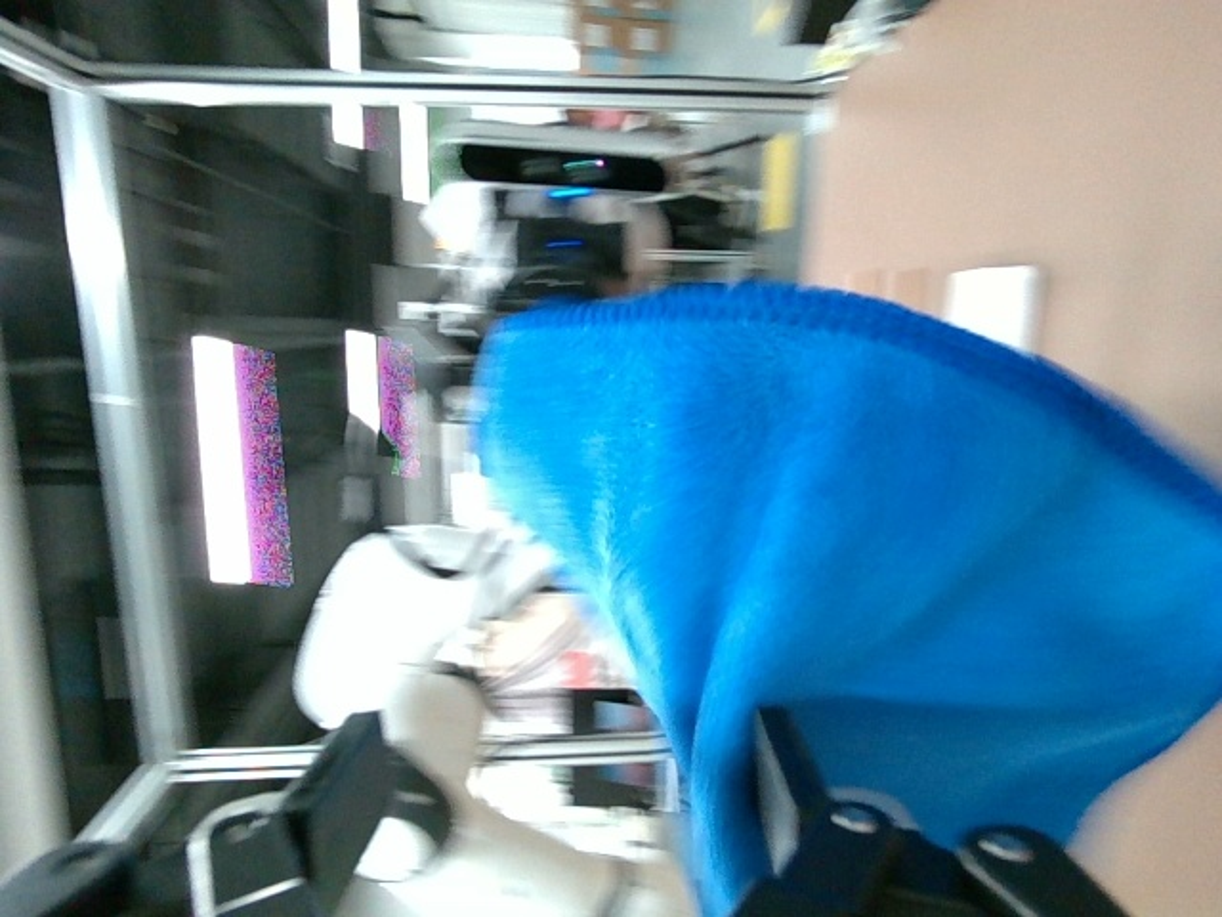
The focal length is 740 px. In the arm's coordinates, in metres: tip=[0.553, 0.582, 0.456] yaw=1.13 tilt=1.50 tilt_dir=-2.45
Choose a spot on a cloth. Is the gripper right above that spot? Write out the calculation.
Cloth: at (854, 514)
Spot straight below the gripper: right of the picture
Error right in the picture ≈ 0.041 m (measured parallel to the ground, though from here the point appears left of the landing spot)
Error up in the picture ≈ 0.039 m
Picture right, in the arm's axes = (cos(yaw), sin(yaw)) = (cos(1.13), sin(1.13)) = (0.427, 0.904)
Picture up, in the arm's axes = (-sin(yaw), cos(yaw)) = (-0.904, 0.427)
Move = error right × picture right + error up × picture up = 0.041 × (0.427, 0.904) + 0.039 × (-0.904, 0.427) = (-0.018, 0.054) m
New position = tip + move = (0.553, 0.582) + (-0.018, 0.054) = (0.535, 0.636) m
Length of the move = √((-0.018)² + 0.054²) = 0.057 m
Lined up (within 0.02 m)? 0.057 ≥ 0.02, so no
